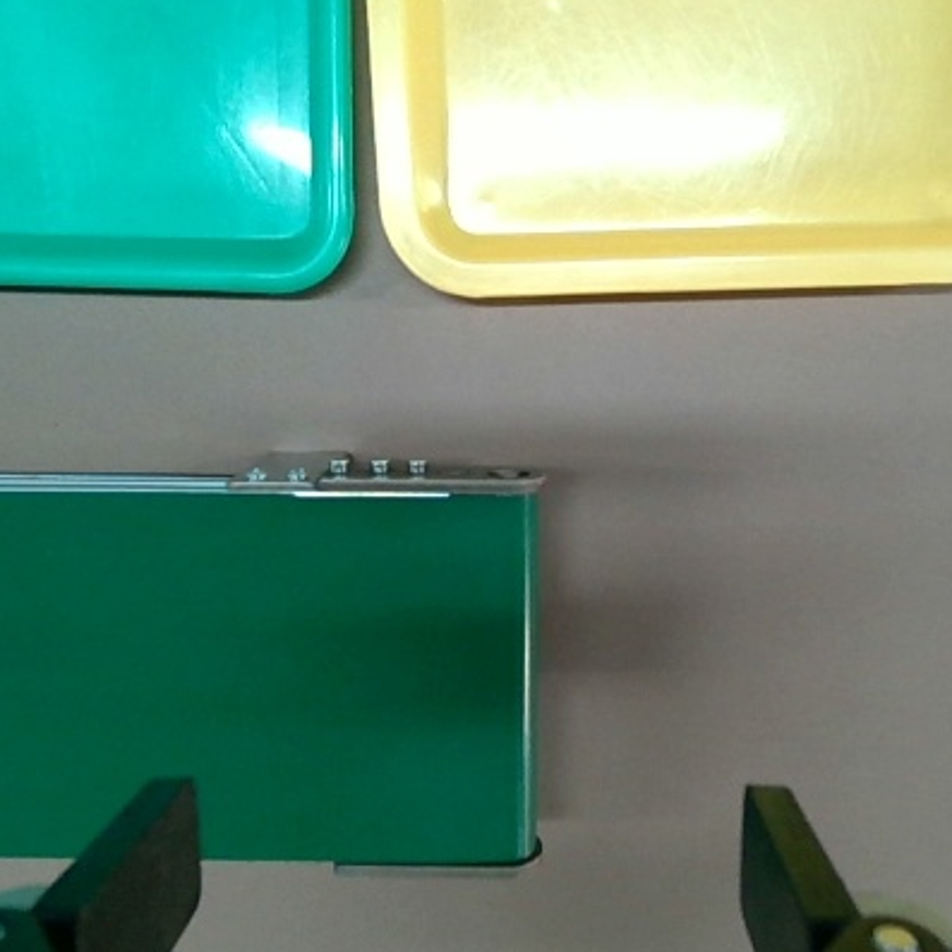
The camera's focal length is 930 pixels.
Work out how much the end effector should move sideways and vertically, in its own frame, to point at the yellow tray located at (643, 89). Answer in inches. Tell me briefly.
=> Move 2.1 in right and 7.4 in up.
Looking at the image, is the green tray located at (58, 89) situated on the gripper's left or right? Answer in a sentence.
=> In the photo, the green tray located at (58, 89) is found to the left of the gripper.
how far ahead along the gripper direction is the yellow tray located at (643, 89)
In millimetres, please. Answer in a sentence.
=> Along where the gripper points, the separation between its tips and the yellow tray located at (643, 89) is 231 mm.
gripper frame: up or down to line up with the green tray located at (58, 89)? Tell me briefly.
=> Move up.
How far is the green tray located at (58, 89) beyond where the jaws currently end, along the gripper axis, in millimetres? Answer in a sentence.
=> The axial distance from the jaws to the green tray located at (58, 89) is 235 mm.
